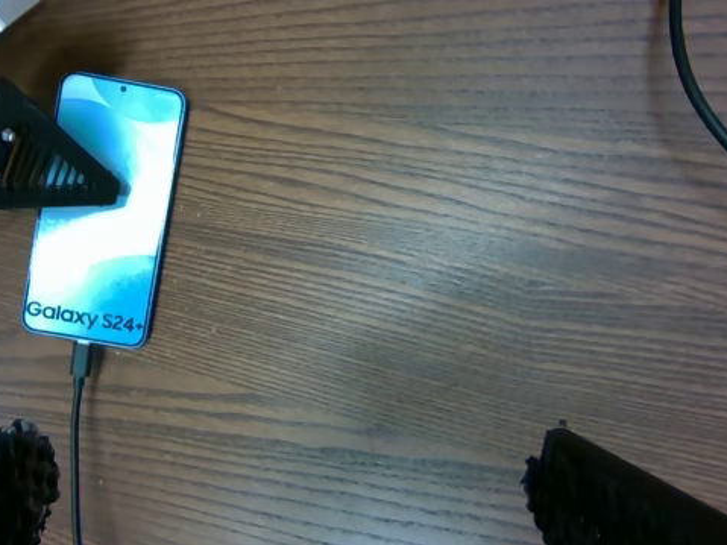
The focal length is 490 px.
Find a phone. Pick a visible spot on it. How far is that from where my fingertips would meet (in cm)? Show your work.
Where the fingertips would meet: pixel (300, 452), depth ≈ 9.5 cm
Phone: pixel (96, 258), depth ≈ 29.6 cm
Forward = object depth - fingertip depth = 29.6 - 9.5 = 20.1 cm
Right of the fingertips ≈ -12.4 cm
Down from the fingertips ≈ -4.2 cm
Total distance = sqrt(forward^2 + right^2 + down^2) = sqrt(20.1^2 + (-12.4)^2 + (-4.2)^2) = 24.0 cm
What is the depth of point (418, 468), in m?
0.259
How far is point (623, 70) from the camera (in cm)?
23.7
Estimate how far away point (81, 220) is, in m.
0.295
